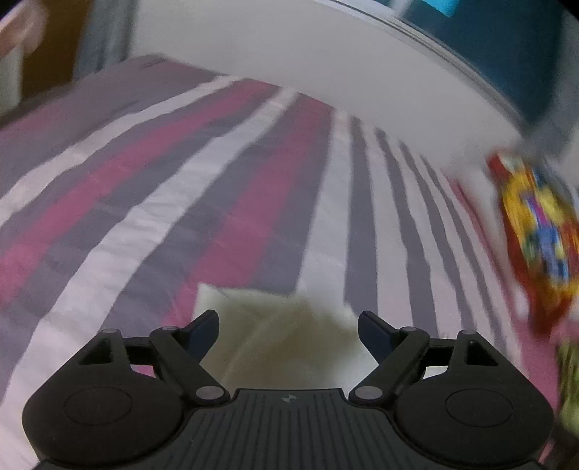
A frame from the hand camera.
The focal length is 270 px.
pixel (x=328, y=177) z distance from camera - 487 mm.
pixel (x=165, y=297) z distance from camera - 221 mm.
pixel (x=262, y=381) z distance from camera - 202 mm.
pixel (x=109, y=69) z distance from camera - 530 mm.
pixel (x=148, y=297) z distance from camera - 213 mm.
